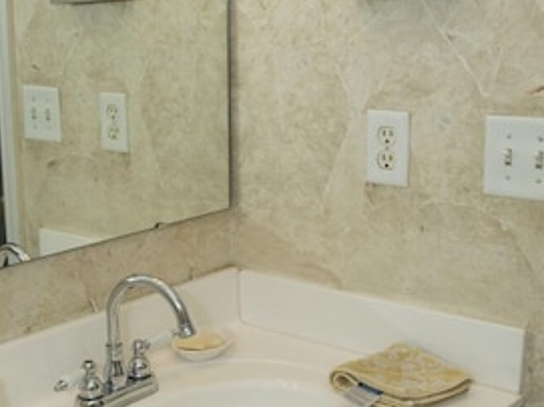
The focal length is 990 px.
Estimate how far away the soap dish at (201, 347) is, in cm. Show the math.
Opposite edges: (172, 347), (229, 347)
True span ≈ 9.4 cm
Apparent span = 229 − 172 = 57 px
Depth = focal length × true span / apparent span = 990 × 9.4 / 57 = 163.3 cm
